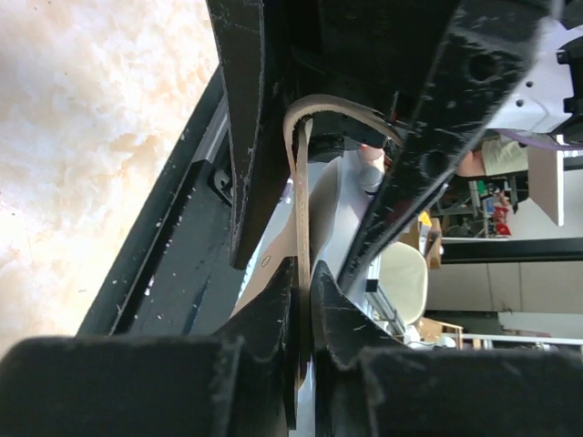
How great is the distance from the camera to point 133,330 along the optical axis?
1.051 feet

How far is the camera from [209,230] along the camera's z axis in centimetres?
40.8

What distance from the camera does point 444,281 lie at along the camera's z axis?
4540mm

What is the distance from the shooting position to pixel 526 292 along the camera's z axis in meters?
4.141

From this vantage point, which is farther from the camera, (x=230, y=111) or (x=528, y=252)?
(x=528, y=252)

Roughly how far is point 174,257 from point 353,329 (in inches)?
11.95

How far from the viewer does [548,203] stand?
0.944m

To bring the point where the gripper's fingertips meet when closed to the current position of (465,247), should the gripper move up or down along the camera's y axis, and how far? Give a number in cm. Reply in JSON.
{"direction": "down", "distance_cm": 31.0}

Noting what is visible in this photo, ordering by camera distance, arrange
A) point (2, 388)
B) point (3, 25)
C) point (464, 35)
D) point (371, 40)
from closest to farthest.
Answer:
1. point (2, 388)
2. point (464, 35)
3. point (371, 40)
4. point (3, 25)

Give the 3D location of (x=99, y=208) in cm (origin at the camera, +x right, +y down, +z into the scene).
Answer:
(-14.6, -0.8, 30.3)

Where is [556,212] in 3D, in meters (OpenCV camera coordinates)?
(0.631, -0.014, 0.912)

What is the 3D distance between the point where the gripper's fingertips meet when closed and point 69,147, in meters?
0.223

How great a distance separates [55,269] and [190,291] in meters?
0.132

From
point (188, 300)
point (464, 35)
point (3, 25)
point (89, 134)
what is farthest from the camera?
point (188, 300)

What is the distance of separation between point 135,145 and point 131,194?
42mm

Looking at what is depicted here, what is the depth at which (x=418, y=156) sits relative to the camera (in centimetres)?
11.9

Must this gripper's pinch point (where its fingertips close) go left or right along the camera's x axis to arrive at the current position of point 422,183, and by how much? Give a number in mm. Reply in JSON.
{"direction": "right", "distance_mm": 37}

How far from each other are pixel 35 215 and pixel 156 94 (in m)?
0.157

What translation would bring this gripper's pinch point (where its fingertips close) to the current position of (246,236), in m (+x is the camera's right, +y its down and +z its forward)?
(-0.023, -0.012, 0.015)

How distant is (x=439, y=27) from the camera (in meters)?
0.106

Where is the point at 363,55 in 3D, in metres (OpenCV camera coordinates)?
(0.024, -0.053, 0.128)

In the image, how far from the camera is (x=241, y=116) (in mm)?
138

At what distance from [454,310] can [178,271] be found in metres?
4.714

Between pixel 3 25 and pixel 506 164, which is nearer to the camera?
pixel 3 25

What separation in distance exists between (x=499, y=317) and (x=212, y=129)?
468.0cm

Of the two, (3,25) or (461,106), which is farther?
(3,25)

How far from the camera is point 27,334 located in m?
0.252
